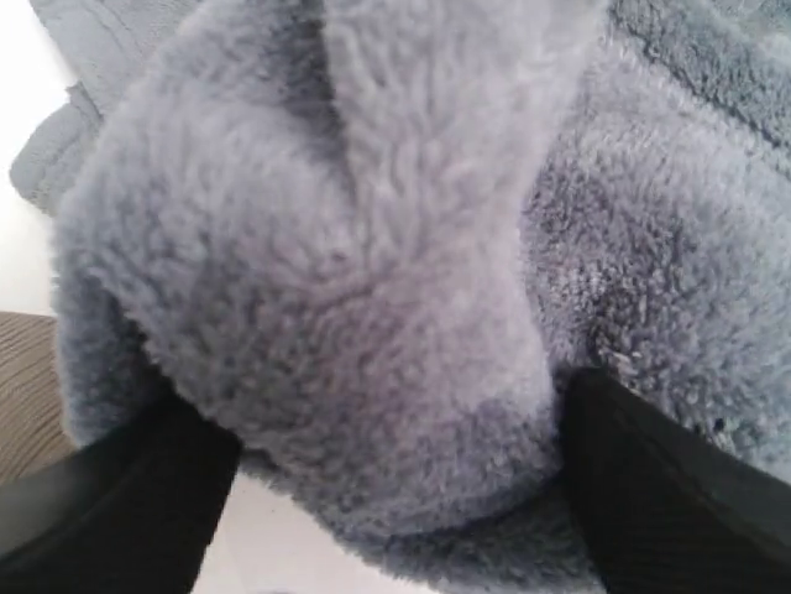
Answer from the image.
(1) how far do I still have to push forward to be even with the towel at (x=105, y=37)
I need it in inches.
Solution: 5.7in
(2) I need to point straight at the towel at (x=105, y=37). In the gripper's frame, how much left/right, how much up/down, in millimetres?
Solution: left: 107mm, up: 75mm
